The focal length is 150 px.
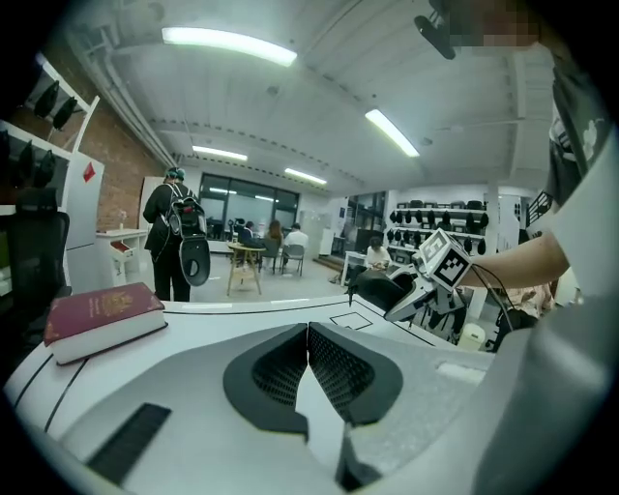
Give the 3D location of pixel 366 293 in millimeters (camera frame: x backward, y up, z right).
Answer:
(-262, -88, 109)

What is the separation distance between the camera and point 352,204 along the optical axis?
4787mm

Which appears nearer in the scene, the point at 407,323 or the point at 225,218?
the point at 407,323

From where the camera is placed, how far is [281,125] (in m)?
2.15

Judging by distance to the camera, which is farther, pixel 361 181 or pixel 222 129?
pixel 361 181

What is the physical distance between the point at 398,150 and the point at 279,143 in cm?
247.4

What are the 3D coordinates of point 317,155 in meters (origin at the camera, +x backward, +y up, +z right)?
(-3.096, 2.175, 0.210)

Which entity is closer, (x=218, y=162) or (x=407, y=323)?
(x=407, y=323)

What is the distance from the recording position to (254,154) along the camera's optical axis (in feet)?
10.77

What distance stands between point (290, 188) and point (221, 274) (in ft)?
11.94

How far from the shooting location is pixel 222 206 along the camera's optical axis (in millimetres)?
4309

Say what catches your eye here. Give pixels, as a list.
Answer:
- person (172, 232)

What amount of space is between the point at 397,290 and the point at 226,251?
5081mm

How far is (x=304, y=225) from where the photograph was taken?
5.13 m

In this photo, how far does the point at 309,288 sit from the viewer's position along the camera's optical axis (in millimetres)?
2724

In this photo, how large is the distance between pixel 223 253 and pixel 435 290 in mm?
5169

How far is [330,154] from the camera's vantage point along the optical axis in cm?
298.0

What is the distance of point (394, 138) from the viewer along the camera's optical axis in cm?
159.3
